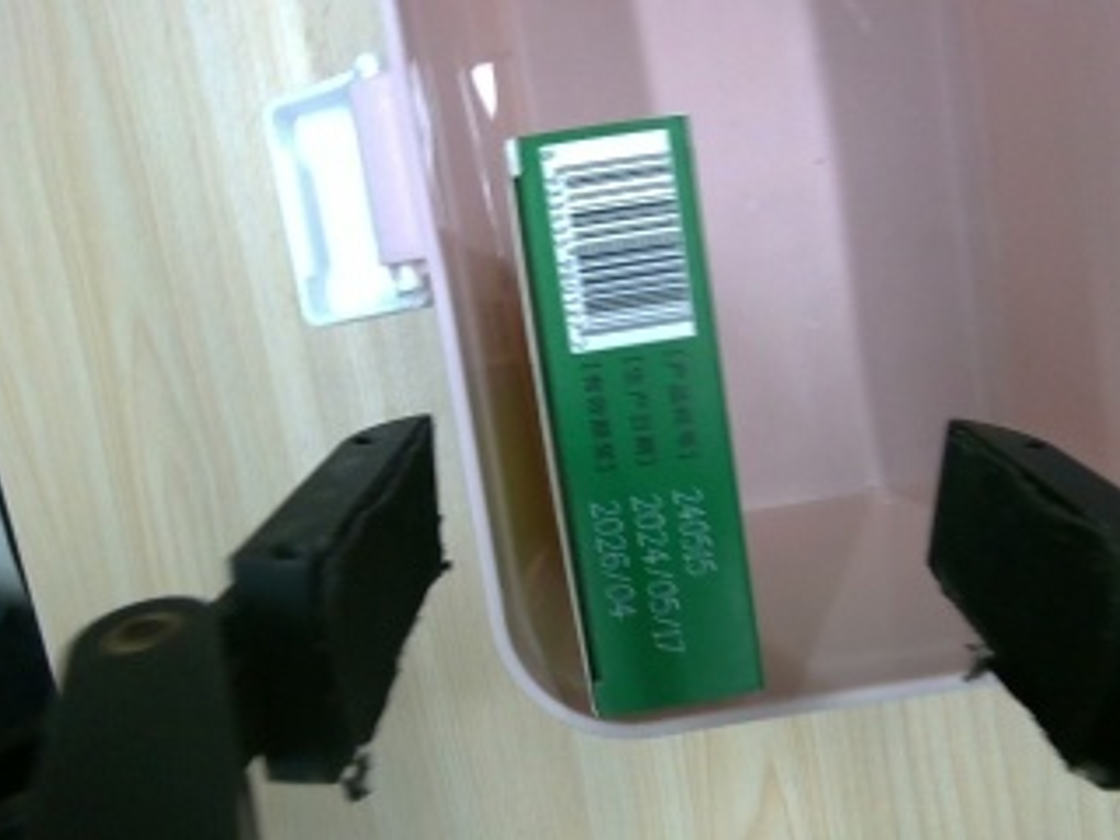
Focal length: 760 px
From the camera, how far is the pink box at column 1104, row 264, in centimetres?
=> 19.7 centimetres
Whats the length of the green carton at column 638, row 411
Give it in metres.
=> 0.096 metres
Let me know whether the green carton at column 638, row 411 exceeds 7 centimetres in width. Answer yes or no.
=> no
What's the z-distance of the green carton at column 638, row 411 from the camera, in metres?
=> 0.120 metres
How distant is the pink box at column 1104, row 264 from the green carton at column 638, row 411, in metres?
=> 0.151 metres
